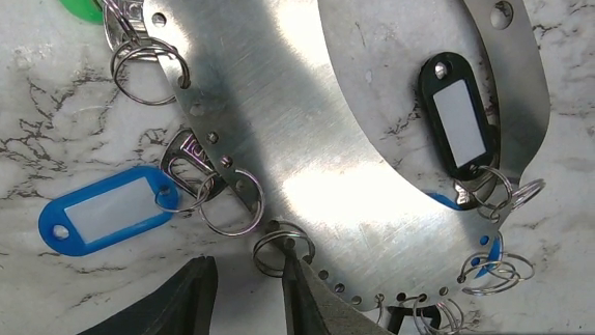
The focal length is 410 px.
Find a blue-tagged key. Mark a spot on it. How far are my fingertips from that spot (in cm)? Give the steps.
Where the fingertips would meet: at (248, 268), depth ≈ 14.9 cm
Blue-tagged key: at (116, 208), depth ≈ 14.1 cm
Forward = object depth - fingertip depth = 14.1 - 14.9 = -0.8 cm
Right of the fingertips ≈ -4.6 cm
Down from the fingertips ≈ -2.1 cm
Distance = sqrt(forward^2 + right^2 + down^2) = sqrt((-0.8)^2 + (-4.6)^2 + (-2.1)^2) = 5.1 cm
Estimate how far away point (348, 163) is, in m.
0.149
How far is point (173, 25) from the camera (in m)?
0.127
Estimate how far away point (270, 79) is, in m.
0.137
